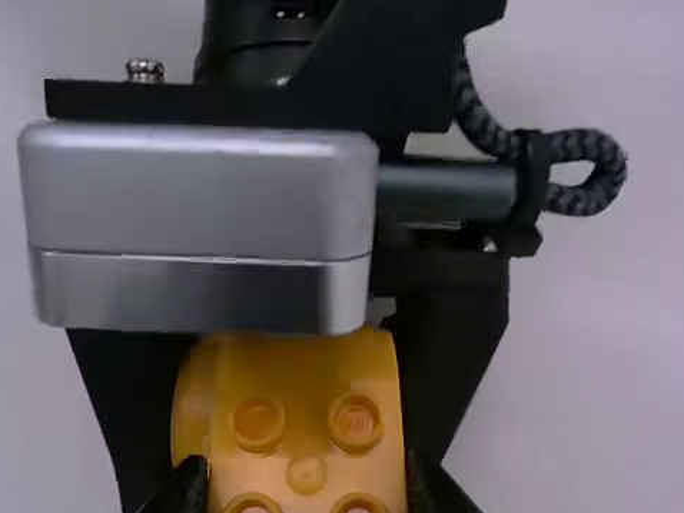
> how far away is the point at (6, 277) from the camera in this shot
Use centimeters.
around 19.5 cm
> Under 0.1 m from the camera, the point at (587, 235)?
no
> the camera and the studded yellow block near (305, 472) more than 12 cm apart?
no
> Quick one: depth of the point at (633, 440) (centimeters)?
around 17.7 cm
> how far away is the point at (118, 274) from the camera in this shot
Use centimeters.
around 6.3 cm
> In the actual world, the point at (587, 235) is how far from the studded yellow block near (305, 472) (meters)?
around 0.174 m
